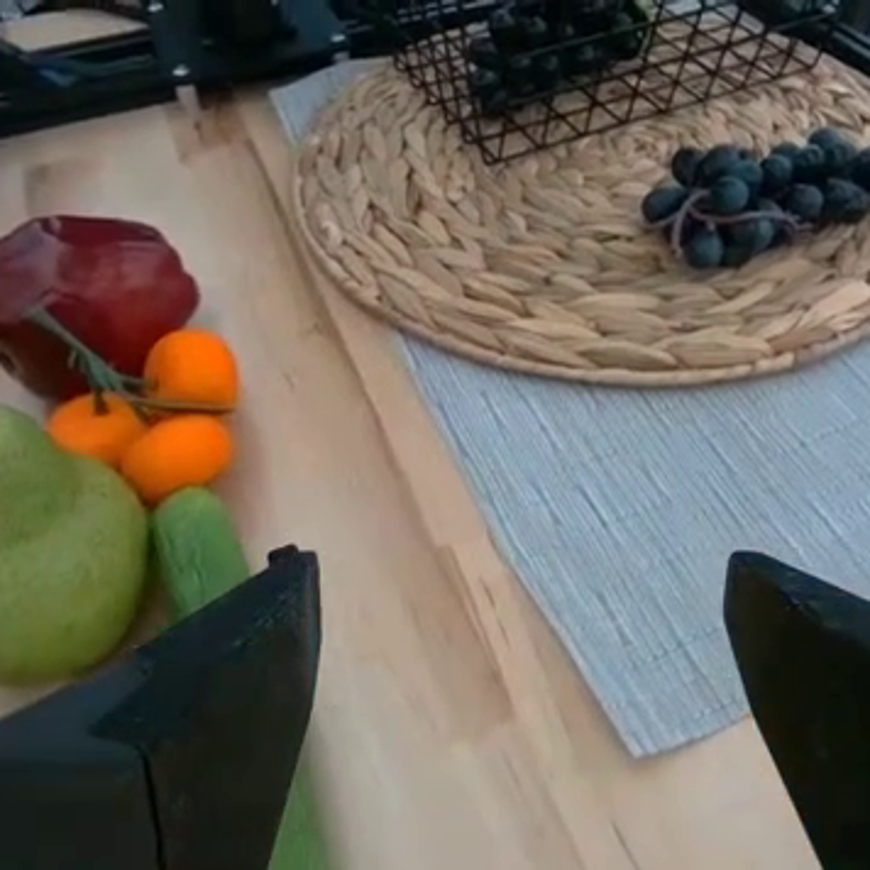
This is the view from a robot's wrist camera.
Operator: Taking error as where the robot ended minus where it should be, in image x increasing rightward: if it should be at the green pear but ended at the cucumber, is the error negative or positive?
Robot: positive
Operator: Tap the cucumber on its side farthest from the green pear. Does it scoot right or left as the camera sees it?
Robot: left
